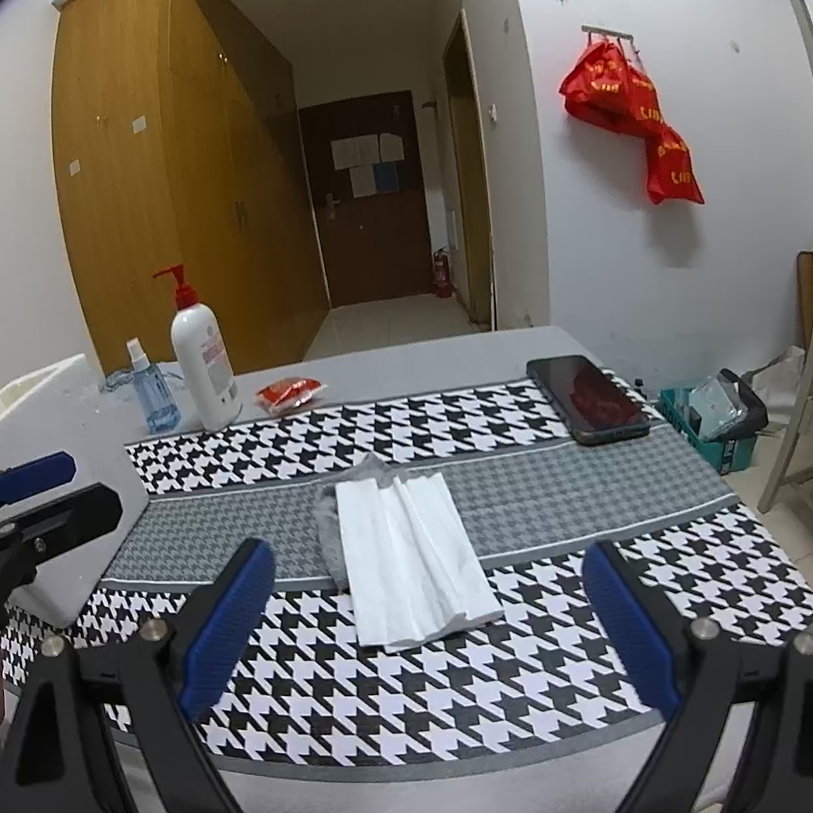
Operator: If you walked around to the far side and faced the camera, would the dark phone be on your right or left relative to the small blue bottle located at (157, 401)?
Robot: Left
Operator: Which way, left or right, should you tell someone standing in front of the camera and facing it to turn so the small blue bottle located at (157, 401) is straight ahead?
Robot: Right
